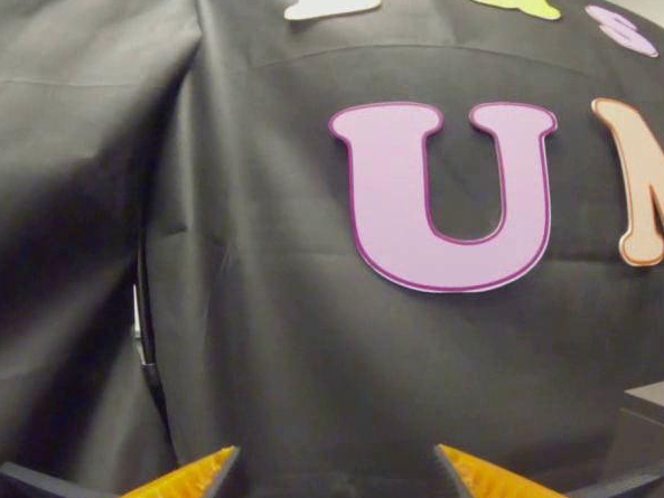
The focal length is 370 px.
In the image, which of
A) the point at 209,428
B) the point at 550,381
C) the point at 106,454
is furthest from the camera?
the point at 550,381

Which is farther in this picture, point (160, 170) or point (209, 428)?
point (160, 170)

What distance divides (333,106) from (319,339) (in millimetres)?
367

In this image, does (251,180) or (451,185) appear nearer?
(451,185)

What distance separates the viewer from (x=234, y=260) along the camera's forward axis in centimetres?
46.6

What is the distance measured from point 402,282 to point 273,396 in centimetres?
24.3

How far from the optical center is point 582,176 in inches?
16.06

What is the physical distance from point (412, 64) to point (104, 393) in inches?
24.64

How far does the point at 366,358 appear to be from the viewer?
44.8 cm

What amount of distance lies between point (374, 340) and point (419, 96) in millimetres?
384

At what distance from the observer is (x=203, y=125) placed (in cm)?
45.4

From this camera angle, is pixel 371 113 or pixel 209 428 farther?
pixel 371 113

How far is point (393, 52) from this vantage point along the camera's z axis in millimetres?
473

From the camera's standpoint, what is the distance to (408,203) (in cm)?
45.8

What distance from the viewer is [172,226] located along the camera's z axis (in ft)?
1.323

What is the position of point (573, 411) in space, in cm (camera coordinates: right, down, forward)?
(34.6, 24.9, 38.8)

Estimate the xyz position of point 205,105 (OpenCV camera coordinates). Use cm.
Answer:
(-17.7, -23.9, 46.4)

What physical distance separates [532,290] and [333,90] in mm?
416

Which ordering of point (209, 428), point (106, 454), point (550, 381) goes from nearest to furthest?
point (106, 454)
point (209, 428)
point (550, 381)

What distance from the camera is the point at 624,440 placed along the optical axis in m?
0.165

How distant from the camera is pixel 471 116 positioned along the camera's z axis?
0.438m

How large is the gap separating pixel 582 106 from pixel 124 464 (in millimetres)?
805

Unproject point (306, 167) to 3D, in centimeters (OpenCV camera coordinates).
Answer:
(-3.5, -12.9, 49.0)
